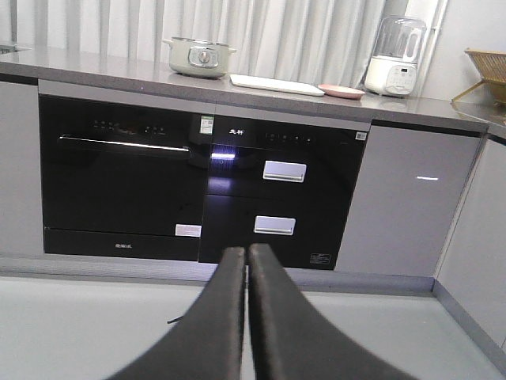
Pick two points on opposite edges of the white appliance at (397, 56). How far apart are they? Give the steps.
Actual size ≈ 21.6 cm
Edges: (373, 51), (417, 60)
Size in pixels = sqrt((417 - 373)^2 + (60 - 51)^2) = 45 px
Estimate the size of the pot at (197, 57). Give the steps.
Actual size ≈ 23.3 cm
Edges: (170, 53), (228, 63)
Size in pixels = sqrt((228 - 170)^2 + (63 - 53)^2) = 59 px
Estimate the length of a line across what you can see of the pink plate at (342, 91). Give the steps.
Actual size ≈ 18.0 cm
Edges: (318, 88), (362, 95)
Size in pixels = sqrt((362 - 318)^2 + (95 - 88)^2) = 45 px
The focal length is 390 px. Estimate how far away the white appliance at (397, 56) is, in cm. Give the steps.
Distance = focal length * actual size / size in pixels = 390 * 21.6 / 45 = 187.2 cm
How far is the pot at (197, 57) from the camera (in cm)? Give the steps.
Distance = focal length * actual size / size in pixels = 390 * 23.3 / 59 = 154.0 cm
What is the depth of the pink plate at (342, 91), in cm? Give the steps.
Distance = focal length * actual size / size in pixels = 390 * 18.0 / 45 = 156.0 cm
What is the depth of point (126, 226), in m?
1.525
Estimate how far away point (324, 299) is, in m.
1.691
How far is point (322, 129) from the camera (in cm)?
147.2
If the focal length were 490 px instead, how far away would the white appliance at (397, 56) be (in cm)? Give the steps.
Distance = focal length * actual size / size in pixels = 490 * 21.6 / 45 = 235.2 cm
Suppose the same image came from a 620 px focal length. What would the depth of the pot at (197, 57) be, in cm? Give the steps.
Distance = focal length * actual size / size in pixels = 620 * 23.3 / 59 = 244.8 cm
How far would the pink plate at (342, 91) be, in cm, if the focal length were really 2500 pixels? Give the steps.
Distance = focal length * actual size / size in pixels = 2500 * 18.0 / 45 = 1000.0 cm
